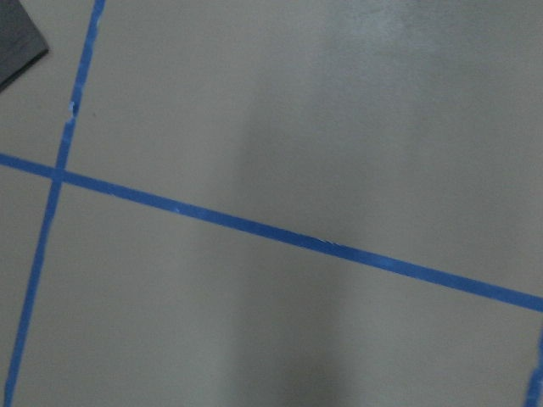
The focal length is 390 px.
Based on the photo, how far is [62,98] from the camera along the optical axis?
1.120 ft

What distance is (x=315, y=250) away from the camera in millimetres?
308

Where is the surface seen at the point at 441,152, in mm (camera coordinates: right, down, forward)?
(127, -38, 295)

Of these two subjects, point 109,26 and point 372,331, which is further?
point 109,26

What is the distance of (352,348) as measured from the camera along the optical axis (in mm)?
303

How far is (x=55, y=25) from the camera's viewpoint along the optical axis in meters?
0.343

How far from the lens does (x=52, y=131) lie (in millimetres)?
343

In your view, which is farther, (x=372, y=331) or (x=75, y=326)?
(x=75, y=326)

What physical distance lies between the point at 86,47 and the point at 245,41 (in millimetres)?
141

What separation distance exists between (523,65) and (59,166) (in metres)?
0.379

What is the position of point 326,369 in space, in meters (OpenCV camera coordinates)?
(0.042, 0.130, 0.306)

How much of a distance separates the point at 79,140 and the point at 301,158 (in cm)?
19.3

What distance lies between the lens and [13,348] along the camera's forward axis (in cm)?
34.6

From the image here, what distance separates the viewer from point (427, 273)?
0.969 feet

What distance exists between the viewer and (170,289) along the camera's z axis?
325mm

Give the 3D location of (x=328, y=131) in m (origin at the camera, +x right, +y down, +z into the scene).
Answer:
(0.044, -0.056, 0.307)

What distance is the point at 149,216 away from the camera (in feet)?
1.077

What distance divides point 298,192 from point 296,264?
0.058 m

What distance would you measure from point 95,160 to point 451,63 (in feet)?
0.976

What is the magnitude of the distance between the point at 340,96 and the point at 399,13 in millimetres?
77

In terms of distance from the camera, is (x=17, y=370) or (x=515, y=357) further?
(x=17, y=370)
